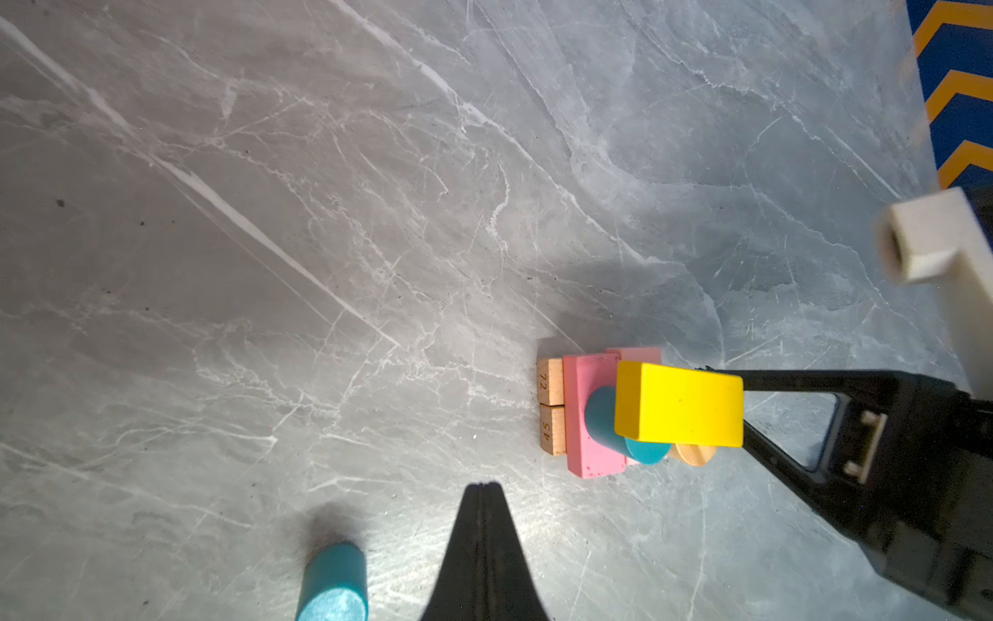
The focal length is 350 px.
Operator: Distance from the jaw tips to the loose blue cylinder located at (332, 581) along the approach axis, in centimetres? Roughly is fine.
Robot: Approximately 2 centimetres.
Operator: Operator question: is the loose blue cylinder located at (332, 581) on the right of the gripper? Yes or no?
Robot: No
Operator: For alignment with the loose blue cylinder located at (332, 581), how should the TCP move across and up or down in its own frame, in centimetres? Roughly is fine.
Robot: Left by 6 centimetres, then down by 8 centimetres.
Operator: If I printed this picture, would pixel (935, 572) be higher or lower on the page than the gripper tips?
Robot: Lower.
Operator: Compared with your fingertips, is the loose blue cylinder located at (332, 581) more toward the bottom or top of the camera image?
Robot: Bottom.
